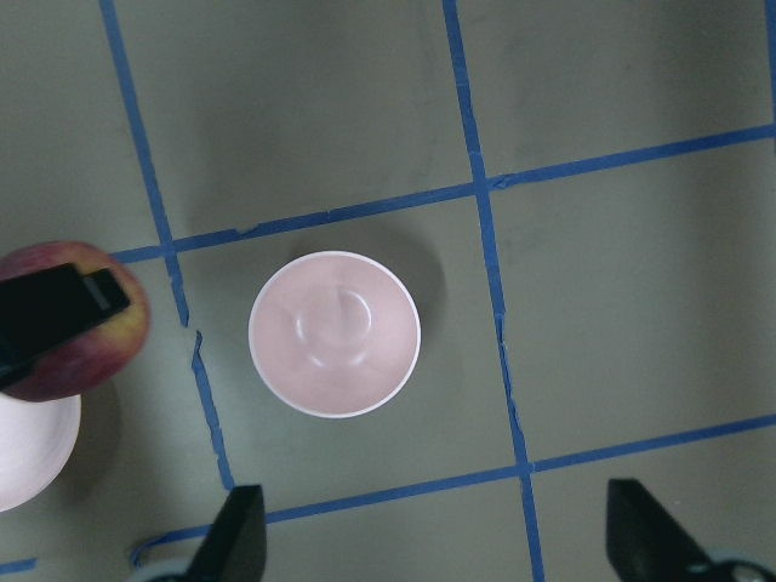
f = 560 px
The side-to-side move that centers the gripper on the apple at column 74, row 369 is 18 cm left.
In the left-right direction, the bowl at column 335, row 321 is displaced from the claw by 6 cm left.
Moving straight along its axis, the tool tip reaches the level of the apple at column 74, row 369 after 13 cm.
